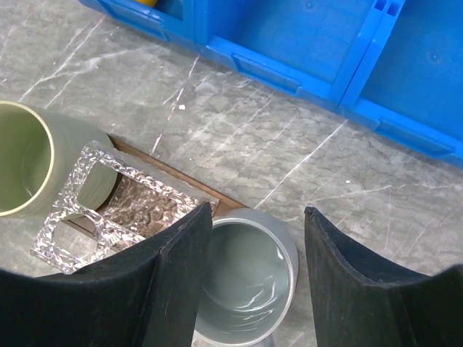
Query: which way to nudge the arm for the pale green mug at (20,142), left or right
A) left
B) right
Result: A
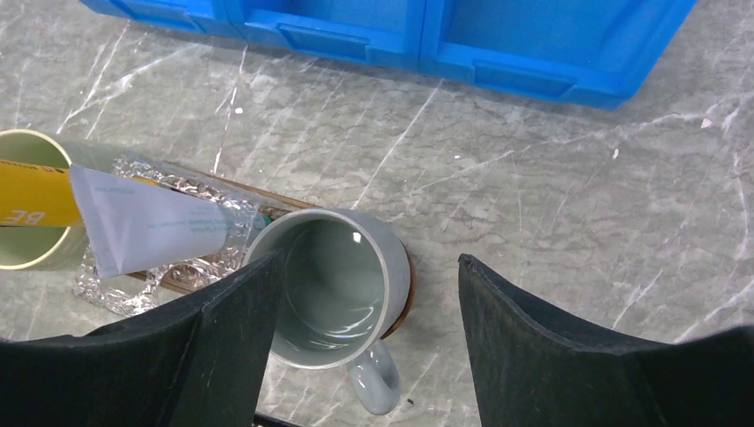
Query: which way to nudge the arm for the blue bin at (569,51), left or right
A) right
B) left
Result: A
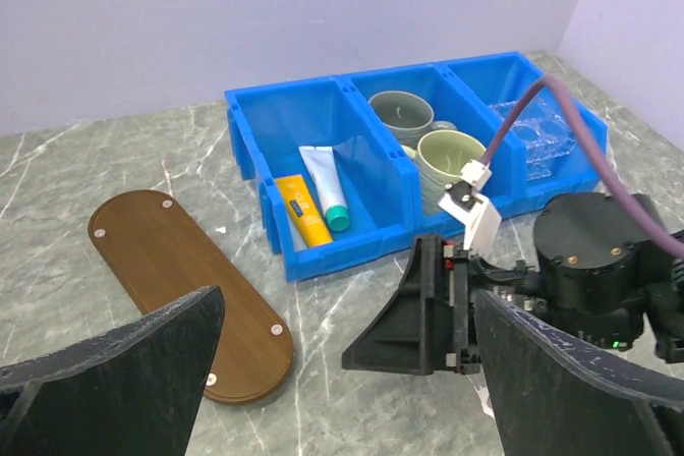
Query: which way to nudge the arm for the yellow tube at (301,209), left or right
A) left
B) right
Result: A
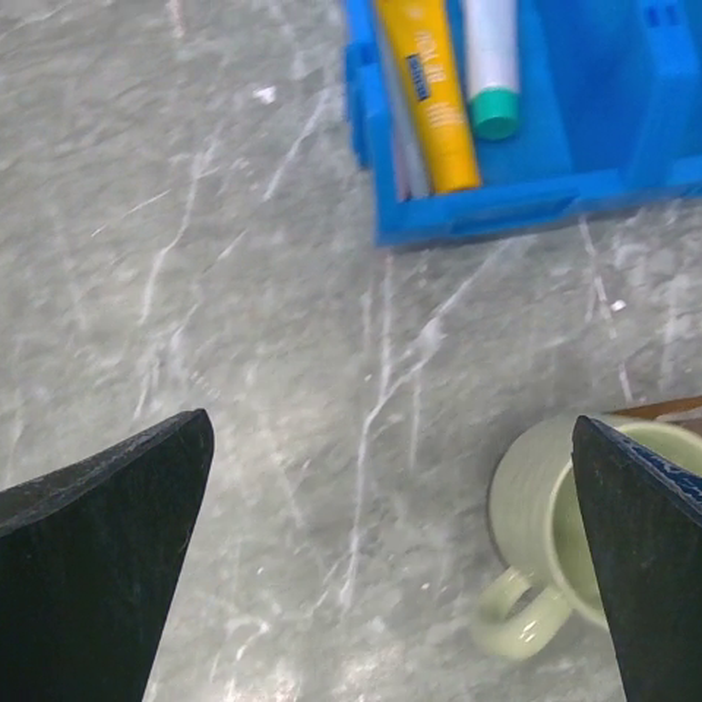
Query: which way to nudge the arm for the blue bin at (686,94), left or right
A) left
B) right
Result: B
